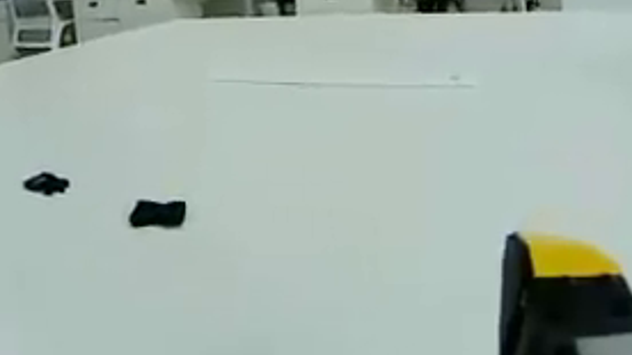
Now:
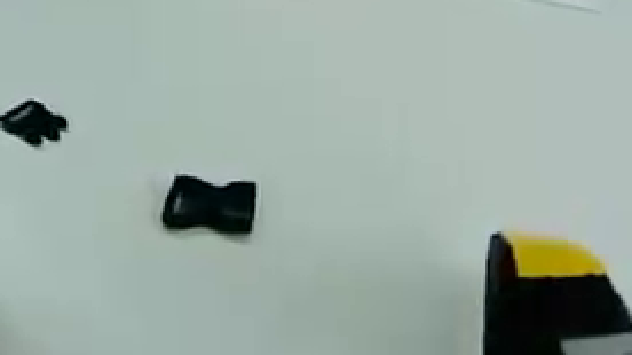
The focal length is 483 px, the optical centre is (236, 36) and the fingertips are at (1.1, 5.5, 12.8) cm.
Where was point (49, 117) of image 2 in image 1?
[57, 181]
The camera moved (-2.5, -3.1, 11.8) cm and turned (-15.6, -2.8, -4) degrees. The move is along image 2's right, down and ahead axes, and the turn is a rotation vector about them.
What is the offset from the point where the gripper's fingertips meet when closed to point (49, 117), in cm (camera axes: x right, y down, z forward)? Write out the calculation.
In image 1: (57, 181)
Lens distortion: too large to triangulate
Depth by eye ≈ 19.9 cm
Right of the camera ≈ -8.2 cm
Down from the camera ≈ 3.6 cm
Offset = (right, down, depth) - fingertips = (-8.2, 3.6, 19.9) - (1.1, 5.5, 12.8) = (-9.3, -1.9, 7.1) cm
Between the fingers? no
